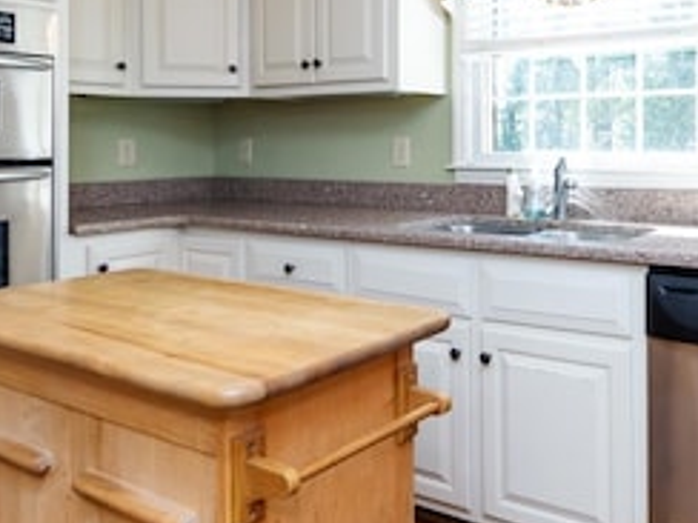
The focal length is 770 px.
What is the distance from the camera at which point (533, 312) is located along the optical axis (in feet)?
7.04

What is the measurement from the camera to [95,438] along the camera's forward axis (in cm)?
136

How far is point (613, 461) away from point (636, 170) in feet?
3.16

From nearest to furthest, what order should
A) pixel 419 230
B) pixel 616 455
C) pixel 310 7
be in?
pixel 616 455 → pixel 419 230 → pixel 310 7

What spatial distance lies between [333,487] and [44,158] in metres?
1.81

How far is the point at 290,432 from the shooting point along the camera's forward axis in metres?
1.23

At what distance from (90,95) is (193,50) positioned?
0.45 metres

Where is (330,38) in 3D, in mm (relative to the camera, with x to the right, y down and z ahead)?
(-65, -873, 2954)

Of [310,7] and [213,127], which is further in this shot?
[213,127]

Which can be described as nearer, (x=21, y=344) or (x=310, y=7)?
(x=21, y=344)

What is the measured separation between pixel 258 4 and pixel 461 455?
1.96 meters

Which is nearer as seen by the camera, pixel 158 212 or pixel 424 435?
pixel 424 435

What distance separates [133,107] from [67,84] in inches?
33.0

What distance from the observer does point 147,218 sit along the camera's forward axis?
3022 millimetres

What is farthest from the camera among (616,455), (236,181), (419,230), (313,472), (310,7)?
(236,181)

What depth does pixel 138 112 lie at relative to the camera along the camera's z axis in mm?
3614

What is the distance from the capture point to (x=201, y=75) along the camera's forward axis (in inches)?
129

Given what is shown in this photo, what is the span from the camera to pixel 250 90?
10.8 feet

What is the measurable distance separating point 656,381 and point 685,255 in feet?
1.11

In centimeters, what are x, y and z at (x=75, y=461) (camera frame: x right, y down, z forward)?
(-42, 31, 141)

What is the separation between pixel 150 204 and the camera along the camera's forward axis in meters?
3.64

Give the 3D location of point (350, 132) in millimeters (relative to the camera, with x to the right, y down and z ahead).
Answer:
(18, -565, 3326)

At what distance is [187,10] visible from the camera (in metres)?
3.23
